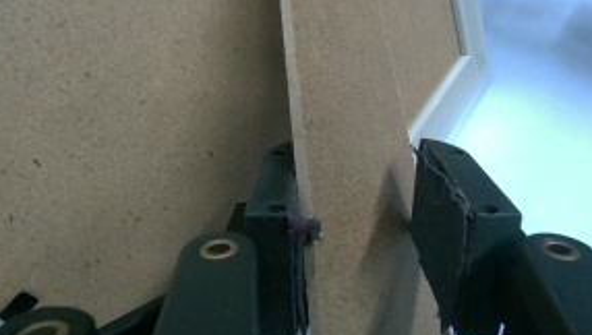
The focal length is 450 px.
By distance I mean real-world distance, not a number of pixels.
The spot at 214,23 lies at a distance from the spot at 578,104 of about 9 inches.
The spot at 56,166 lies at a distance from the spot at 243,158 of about 2 inches.
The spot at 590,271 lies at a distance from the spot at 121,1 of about 5 inches.
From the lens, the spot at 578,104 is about 10 inches away.
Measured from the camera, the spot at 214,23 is 6 inches away.
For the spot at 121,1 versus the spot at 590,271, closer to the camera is the spot at 590,271.
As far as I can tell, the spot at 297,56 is 4 inches from the camera.
